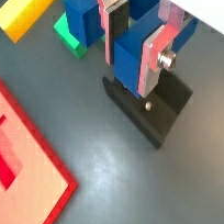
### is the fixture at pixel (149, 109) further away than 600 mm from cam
No.

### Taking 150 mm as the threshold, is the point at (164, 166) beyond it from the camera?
Yes.

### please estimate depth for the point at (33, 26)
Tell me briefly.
That's 371 mm.

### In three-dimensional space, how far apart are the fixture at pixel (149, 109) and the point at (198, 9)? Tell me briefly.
Estimated: 233 mm.

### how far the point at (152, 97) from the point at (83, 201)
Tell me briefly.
Best guess: 177 mm.

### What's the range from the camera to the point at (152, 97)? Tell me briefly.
It's roughly 304 mm from the lens.

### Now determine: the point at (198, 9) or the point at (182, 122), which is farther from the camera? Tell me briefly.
The point at (182, 122) is further.

